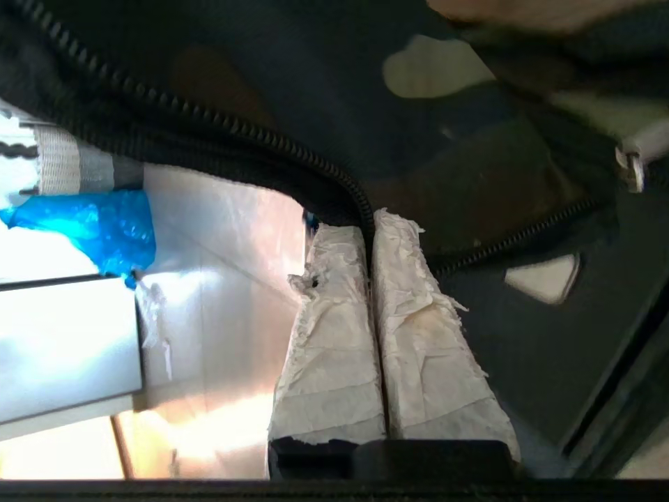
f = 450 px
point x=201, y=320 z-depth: 1.3 m
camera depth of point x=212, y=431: 1.2 m
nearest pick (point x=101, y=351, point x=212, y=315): Point x=212, y=315
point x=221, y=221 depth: 1.1 m
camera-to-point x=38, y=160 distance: 1.6 m
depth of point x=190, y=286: 1.4 m
